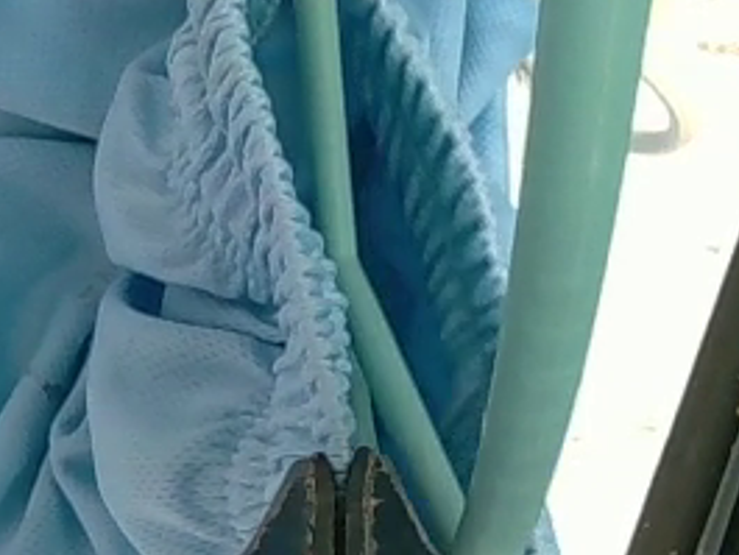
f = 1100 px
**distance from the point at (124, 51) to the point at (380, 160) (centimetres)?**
roughly 7.4 centimetres

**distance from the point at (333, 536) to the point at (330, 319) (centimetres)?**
roughly 4.7 centimetres

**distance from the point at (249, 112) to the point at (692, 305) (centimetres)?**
roughly 16.6 centimetres

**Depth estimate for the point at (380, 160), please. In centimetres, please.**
roughly 18.0 centimetres

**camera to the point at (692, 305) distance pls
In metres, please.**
roughly 0.292 metres

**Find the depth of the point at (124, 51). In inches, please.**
roughly 8.8 inches

